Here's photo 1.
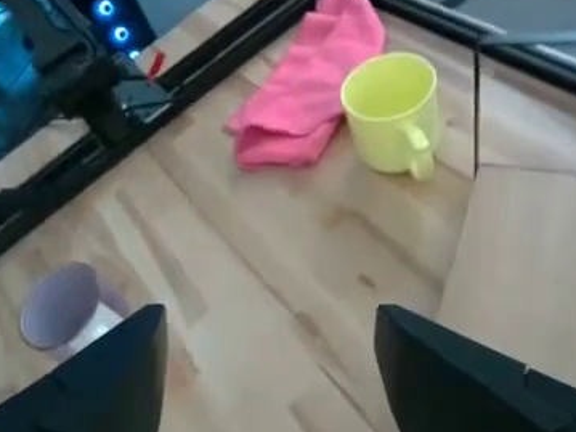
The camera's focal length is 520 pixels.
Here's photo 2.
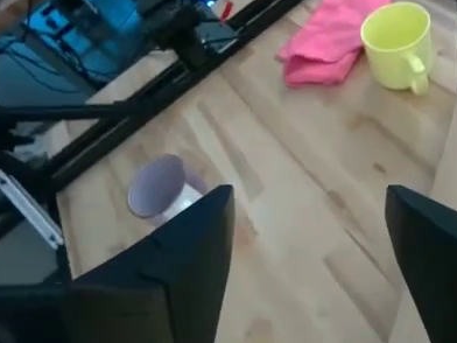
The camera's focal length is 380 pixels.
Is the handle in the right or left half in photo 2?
right
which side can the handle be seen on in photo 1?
right
